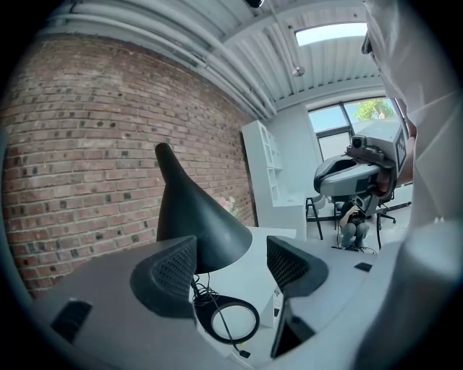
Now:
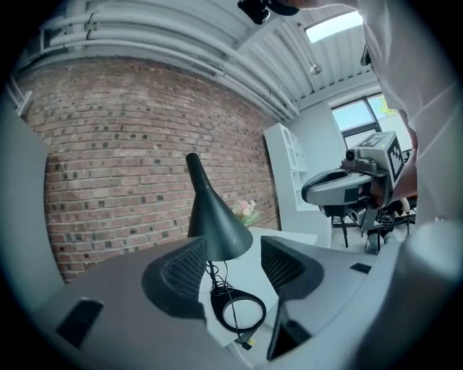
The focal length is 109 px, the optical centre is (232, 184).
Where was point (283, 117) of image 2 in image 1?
[261, 116]
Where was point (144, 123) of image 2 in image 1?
[113, 110]
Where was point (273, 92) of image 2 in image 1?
[253, 90]
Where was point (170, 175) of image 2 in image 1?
[138, 170]
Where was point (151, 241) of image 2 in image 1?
[120, 246]
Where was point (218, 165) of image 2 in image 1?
[193, 159]
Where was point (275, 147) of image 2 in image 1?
[252, 143]
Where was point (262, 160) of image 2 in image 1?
[238, 157]
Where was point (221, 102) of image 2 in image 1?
[199, 94]
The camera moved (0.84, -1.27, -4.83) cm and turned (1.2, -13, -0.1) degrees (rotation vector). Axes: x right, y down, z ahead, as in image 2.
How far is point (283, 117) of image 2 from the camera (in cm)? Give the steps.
In image 1: (261, 116)
Lens distortion: too large to triangulate
Estimated depth: about 212.5 cm
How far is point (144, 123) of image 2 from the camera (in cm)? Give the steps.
In image 1: (113, 110)
Lens distortion: too large to triangulate
Estimated depth: about 58.2 cm
